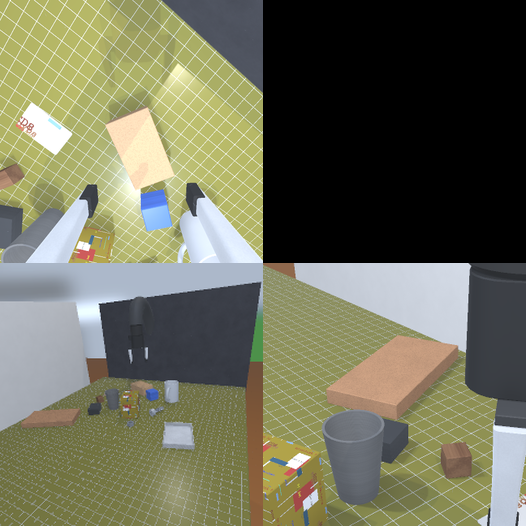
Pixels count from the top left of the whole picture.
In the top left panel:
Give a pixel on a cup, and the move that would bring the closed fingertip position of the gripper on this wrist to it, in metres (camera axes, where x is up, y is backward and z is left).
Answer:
(32, 237), offset (-0.113, -0.125, 0.161)

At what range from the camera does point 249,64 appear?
357mm

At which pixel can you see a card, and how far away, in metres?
(44, 129), 0.292 metres

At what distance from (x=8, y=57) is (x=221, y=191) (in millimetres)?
445

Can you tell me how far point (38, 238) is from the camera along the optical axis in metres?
0.26

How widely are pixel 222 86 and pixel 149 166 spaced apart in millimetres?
181

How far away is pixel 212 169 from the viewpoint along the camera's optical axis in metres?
0.29

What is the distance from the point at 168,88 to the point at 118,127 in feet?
0.36

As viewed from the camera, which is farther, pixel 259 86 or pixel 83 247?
pixel 259 86

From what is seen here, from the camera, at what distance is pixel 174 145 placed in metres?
0.29

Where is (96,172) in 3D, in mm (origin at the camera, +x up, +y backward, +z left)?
(-79, -307, 66)

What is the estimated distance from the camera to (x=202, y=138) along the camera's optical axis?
283 millimetres

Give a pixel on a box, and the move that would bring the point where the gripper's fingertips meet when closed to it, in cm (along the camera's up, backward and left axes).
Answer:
(140,148), offset (2.4, -11.7, -0.5)

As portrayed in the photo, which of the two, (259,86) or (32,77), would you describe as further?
(259,86)

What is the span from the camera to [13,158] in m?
0.31

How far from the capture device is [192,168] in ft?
0.97

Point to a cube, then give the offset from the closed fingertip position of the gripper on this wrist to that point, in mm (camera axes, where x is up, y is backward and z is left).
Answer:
(155, 210), offset (-84, -139, -32)

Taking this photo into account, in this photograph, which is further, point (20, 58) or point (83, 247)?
point (83, 247)

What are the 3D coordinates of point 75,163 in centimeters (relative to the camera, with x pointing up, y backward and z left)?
(-6.1, -30.5, 10.3)

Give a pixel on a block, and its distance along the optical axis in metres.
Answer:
(7,176), 0.283 metres

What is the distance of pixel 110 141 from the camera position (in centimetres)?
29.2

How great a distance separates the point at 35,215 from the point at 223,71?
1.457 ft

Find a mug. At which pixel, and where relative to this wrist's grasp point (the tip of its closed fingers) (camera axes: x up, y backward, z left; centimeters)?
[195,241], offset (-13.0, -12.8, -9.6)
